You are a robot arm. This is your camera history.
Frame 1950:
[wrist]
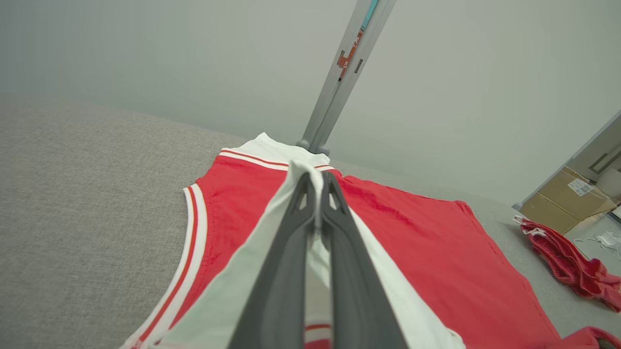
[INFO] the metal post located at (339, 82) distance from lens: 62 cm
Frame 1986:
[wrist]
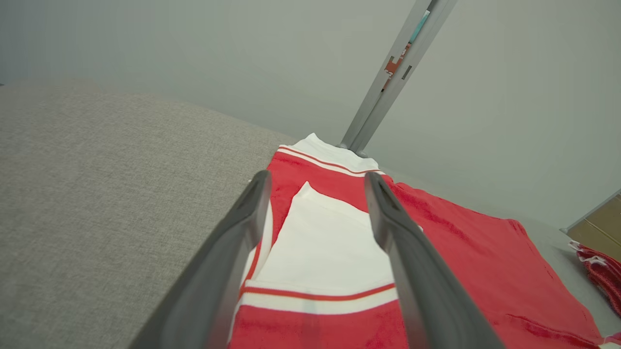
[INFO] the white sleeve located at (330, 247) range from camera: 21 cm
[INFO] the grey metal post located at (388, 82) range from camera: 60 cm
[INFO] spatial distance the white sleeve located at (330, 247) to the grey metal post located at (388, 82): 52 cm
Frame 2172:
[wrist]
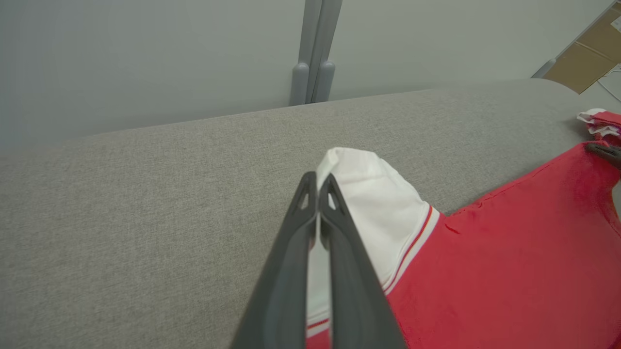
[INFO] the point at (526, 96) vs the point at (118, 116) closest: the point at (526, 96)
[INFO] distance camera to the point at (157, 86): 48 cm
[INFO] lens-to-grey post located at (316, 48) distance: 53 cm
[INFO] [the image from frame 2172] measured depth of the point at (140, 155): 22 cm
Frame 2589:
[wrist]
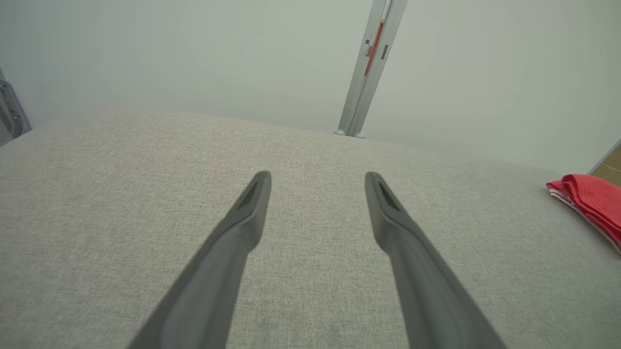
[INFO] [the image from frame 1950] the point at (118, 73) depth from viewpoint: 53 cm
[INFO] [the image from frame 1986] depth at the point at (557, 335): 21 cm
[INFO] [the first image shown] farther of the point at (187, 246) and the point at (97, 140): the point at (97, 140)
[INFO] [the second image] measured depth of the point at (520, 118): 65 cm
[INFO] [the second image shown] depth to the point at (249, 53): 55 cm
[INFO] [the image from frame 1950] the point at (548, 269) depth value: 38 cm
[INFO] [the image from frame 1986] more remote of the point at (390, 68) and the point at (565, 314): the point at (390, 68)
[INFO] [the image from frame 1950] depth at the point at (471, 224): 38 cm
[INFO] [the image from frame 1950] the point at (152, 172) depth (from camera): 24 cm
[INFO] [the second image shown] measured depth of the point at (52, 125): 21 cm
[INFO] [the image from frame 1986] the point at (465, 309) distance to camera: 5 cm
